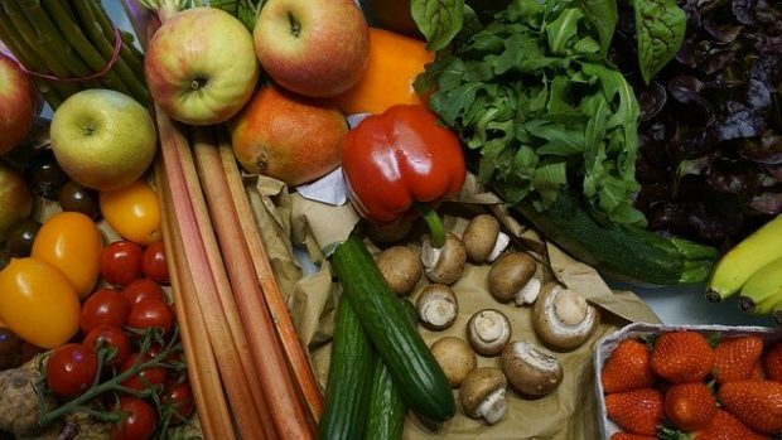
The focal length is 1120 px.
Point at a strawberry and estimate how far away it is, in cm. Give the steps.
Pixel: (681, 357)
Edge pixels: (651, 356), (713, 358)
Size in the image = sqrt((713 - 651)^2 + (358 - 356)^2) = 62 px
Real size: about 3.9 cm
Distance from the camera = focal length * real size / size in the image = 1120 * 3.9 / 62 = 70.5 cm
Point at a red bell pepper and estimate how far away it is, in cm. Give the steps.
Pixel: (402, 167)
Edge pixels: (368, 116), (444, 238)
Size in the image = sqrt((444 - 368)^2 + (238 - 116)^2) = 144 px
Real size: about 9.4 cm
Distance from the camera = focal length * real size / size in the image = 1120 * 9.4 / 144 = 73.1 cm
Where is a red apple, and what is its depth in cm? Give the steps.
Pixel: (201, 66)
Edge pixels: (192, 124), (210, 8)
Size in the image = sqrt((210 - 192)^2 + (124 - 8)^2) = 117 px
Real size: about 7.5 cm
Distance from the camera = focal length * real size / size in the image = 1120 * 7.5 / 117 = 71.8 cm
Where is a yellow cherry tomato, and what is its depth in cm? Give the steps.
Pixel: (71, 248)
Edge pixels: (52, 216), (93, 288)
Size in the image = sqrt((93 - 52)^2 + (288 - 216)^2) = 83 px
Real size: about 5.6 cm
Distance from the camera = focal length * real size / size in the image = 1120 * 5.6 / 83 = 75.6 cm
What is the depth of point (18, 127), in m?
0.737
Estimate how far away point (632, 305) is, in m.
0.763
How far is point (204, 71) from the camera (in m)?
0.710
